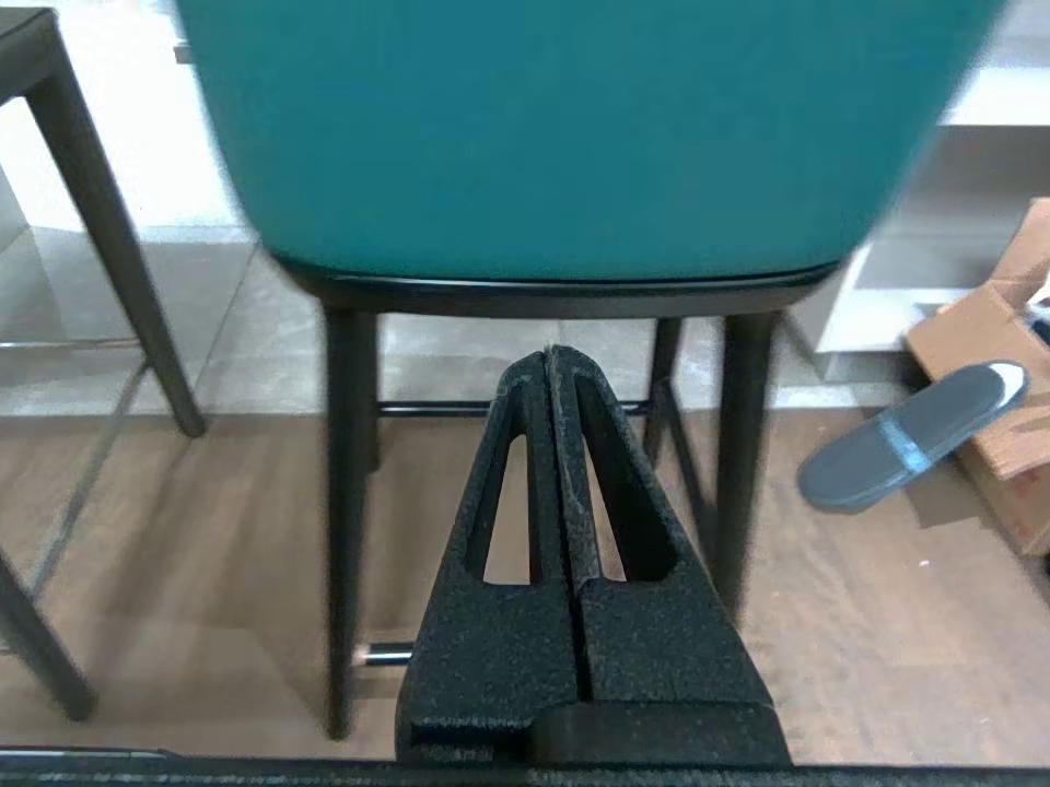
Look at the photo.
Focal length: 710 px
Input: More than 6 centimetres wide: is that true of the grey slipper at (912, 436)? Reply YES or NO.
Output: YES.
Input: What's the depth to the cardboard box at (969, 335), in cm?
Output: ~99.2 centimetres.
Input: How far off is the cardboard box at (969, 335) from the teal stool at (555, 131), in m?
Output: ~0.945 metres.
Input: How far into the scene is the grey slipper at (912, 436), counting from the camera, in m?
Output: ~0.935 metres.
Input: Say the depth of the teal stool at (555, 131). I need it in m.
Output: ~0.303 metres.
